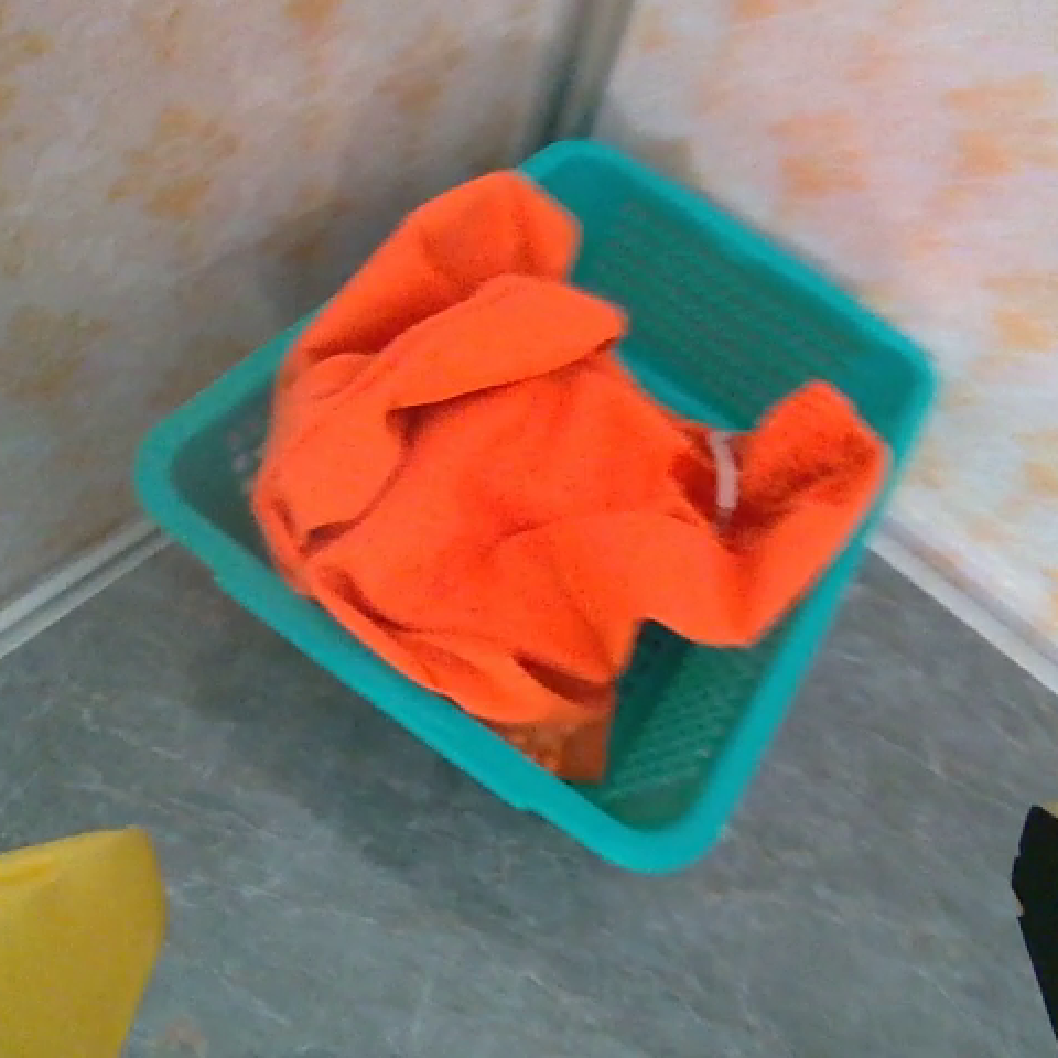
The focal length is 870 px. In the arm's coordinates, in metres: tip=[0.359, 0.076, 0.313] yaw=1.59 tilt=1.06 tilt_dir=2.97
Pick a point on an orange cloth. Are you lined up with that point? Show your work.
Orange cloth: at (479, 494)
Where the gripper would land if lowered straight down: (346, 1024)
Error right in the image ≈ 0.017 m
Error up in the image ≈ 0.178 m
Image right, in the arm's axes = (cos(yaw), sin(yaw)) = (cos(1.59), sin(1.59)) = (-0.019, 1.000)
Image up, in the arm's axes = (-sin(yaw), cos(yaw)) = (-1.000, -0.019)
Move = error right * image right + error up * image up = 0.017 * (-0.019, 1.000) + 0.178 * (-1.000, -0.019) = (-0.178, 0.014) m
Target = tip + move = (0.359, 0.076) + (-0.178, 0.014) = (0.181, 0.090) m
Distance to move = sqrt((-0.178)^2 + 0.014^2) = 0.179 m
Lined up (within 0.02 m)? 0.179 >= 0.02, so no
